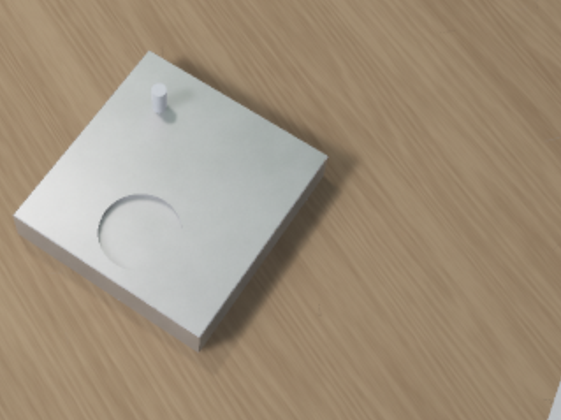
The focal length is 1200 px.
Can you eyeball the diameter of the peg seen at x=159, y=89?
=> around 0.7 cm
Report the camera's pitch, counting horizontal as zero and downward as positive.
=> around 65°
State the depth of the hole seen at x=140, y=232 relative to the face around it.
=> around 0.4 cm
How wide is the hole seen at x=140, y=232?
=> around 3.9 cm
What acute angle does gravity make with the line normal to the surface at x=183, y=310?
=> around 0°
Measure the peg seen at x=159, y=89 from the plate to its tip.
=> around 1.6 cm
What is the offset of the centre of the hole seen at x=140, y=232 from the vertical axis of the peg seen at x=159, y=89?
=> around 6.6 cm
